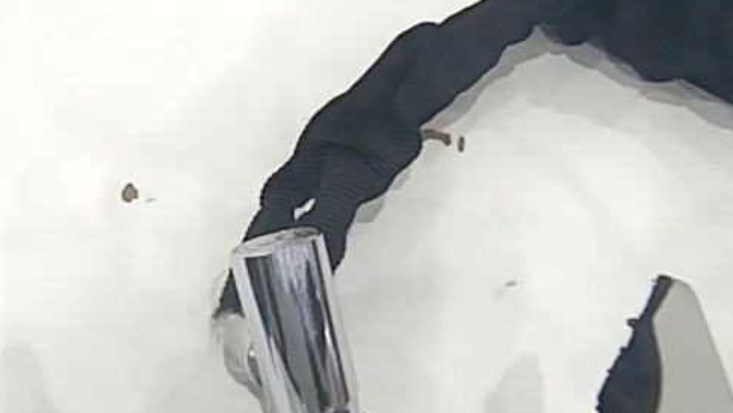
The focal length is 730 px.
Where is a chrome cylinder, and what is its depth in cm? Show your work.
Position in the image: (283, 276)
Edges: (249, 367), (347, 346)
Apparent size = √((347 − 249)² + (367 − 346)²) = 100 px
Physical size ≈ 1.9 cm
Depth = focal length × physical size ÷ apparent size = 730 × 1.9 ÷ 100 = 13.9 cm
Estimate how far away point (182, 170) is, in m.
0.19
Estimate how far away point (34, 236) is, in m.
0.18
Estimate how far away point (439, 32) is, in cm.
18.1
